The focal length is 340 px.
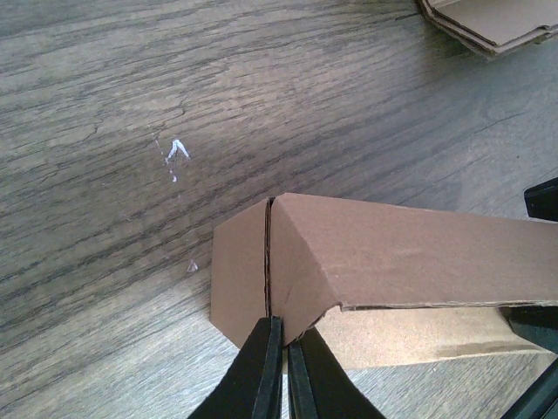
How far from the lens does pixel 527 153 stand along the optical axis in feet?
0.964

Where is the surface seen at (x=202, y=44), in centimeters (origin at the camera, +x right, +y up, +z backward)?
(-4.6, 9.6, -19.5)

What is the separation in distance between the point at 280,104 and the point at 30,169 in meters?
0.136

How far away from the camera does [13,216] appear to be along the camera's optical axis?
0.153 meters

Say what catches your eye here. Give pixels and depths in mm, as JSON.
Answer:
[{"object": "box", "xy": [392, 253], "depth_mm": 93}]

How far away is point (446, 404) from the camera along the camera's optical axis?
232 millimetres

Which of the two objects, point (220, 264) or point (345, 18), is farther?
point (345, 18)

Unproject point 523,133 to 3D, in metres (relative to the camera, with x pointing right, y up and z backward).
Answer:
(0.210, 0.069, -0.295)

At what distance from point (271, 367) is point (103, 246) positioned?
0.131 metres

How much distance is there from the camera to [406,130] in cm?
24.5

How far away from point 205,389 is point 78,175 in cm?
12.5

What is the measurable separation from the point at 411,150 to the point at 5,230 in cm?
24.1

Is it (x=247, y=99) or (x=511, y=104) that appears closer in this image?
(x=247, y=99)

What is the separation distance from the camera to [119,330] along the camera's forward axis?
0.537ft

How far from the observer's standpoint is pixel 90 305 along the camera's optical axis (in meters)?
0.160

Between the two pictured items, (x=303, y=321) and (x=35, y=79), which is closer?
(x=303, y=321)

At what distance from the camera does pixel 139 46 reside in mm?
182

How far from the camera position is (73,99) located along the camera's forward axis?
0.167 metres
